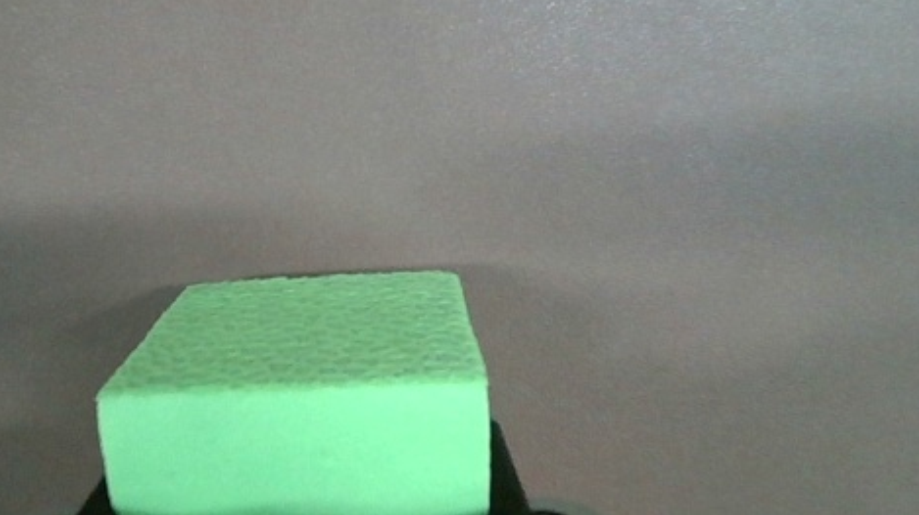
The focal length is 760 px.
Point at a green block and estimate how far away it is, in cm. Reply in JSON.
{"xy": [296, 425], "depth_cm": 11.6}
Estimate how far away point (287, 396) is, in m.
0.115
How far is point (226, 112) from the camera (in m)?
0.185
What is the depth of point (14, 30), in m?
0.184
